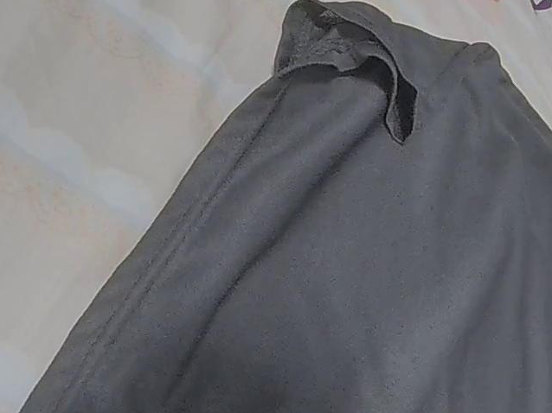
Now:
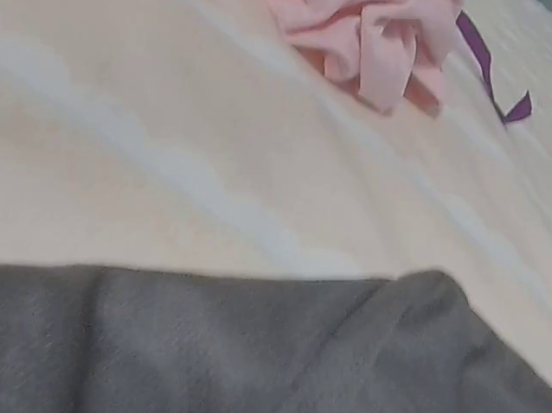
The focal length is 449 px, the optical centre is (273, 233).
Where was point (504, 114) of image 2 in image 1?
[535, 3]
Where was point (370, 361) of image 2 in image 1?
[483, 87]
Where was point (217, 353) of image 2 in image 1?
[443, 69]
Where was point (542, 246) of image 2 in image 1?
[549, 81]
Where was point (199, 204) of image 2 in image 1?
[419, 24]
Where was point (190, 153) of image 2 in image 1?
[412, 3]
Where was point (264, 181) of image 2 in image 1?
[436, 19]
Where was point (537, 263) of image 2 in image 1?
[546, 88]
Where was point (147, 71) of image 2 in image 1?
out of view
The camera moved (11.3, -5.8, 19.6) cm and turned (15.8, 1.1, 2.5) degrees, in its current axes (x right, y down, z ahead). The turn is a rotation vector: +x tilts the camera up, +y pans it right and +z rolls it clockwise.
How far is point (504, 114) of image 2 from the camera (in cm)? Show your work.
Same point in image 1: (535, 3)
Lens distortion: too large to triangulate
Depth by eye ≈ 29.4 cm
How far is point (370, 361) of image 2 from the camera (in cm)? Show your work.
Same point in image 1: (483, 87)
Lens distortion: too large to triangulate
Depth by eye ≈ 11.1 cm
